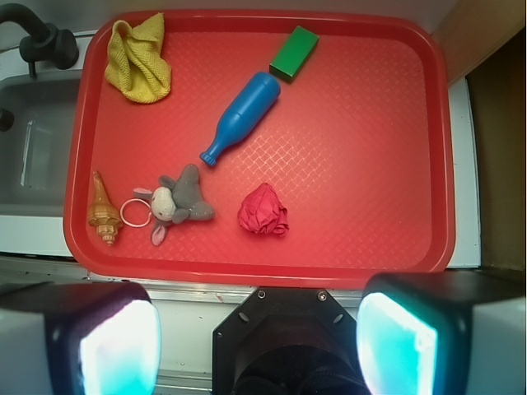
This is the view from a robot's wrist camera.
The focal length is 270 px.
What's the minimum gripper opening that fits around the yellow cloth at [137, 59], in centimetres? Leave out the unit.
5.9

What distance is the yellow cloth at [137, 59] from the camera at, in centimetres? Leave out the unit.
28.3

